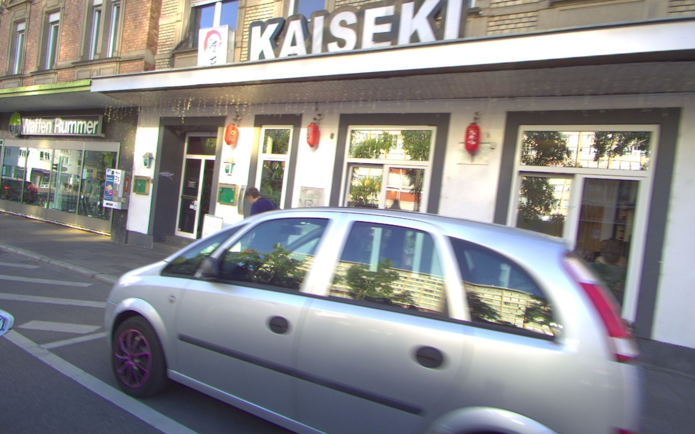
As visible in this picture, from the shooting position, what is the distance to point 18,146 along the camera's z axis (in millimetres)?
12777

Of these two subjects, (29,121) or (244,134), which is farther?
(29,121)

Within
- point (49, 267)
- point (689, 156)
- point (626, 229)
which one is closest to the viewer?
point (689, 156)

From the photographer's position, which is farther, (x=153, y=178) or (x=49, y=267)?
(x=153, y=178)

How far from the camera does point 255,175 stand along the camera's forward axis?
7.93 meters

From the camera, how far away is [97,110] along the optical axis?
34.9ft

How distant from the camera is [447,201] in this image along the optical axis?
20.1ft

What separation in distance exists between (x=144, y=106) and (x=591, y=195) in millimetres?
12088

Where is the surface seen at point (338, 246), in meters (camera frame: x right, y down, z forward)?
(-0.06, 0.12, 2.18)

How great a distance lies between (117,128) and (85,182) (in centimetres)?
334

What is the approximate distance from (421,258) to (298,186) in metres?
5.75

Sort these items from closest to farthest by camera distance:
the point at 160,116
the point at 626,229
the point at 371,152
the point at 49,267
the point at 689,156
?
1. the point at 689,156
2. the point at 49,267
3. the point at 626,229
4. the point at 160,116
5. the point at 371,152

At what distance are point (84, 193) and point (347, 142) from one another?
10530 millimetres

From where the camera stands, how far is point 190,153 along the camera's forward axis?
1076cm

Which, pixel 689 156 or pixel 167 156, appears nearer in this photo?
pixel 689 156

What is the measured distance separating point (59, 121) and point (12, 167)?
598 cm

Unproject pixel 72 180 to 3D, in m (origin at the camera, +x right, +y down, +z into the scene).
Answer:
(-9.43, -1.52, 12.16)

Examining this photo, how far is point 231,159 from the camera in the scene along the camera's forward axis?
821 centimetres

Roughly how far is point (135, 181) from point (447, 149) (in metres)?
8.32

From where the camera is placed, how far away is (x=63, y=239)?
377 inches

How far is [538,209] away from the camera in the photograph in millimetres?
10088

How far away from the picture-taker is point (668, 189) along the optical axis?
15.6ft

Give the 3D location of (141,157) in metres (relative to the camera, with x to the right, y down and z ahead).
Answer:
(-5.54, -1.79, 9.53)
